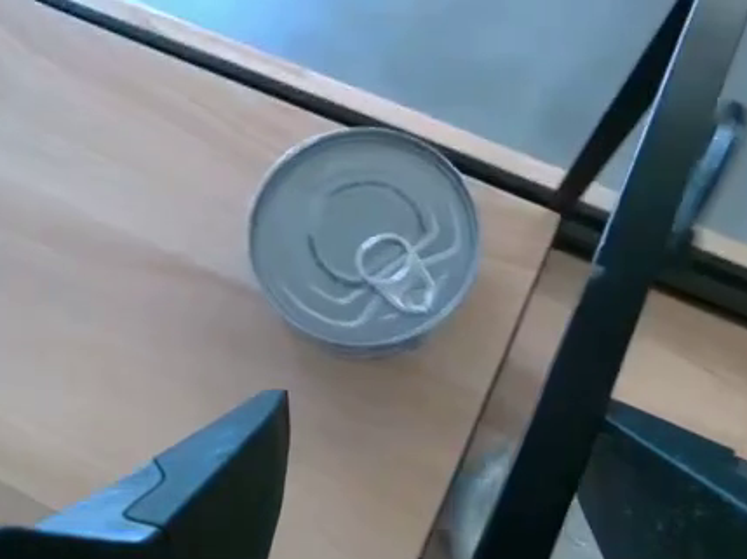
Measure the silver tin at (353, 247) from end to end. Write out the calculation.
True span ≈ 8.2 cm
Opposite edges: (284, 317), (443, 158)
Span in pixels = √((443 - 284)² + (317 - 158)²) = 225 px
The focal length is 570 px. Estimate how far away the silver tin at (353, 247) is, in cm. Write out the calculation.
Depth = focal length × true span / span in pixels = 570 × 8.2 / 225 = 20.8 cm
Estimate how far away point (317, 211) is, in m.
0.211
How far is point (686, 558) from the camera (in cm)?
7.0
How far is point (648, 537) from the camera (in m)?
0.078
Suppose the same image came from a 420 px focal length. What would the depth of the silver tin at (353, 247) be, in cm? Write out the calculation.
Depth = focal length × true span / span in pixels = 420 × 8.2 / 225 = 15.3 cm
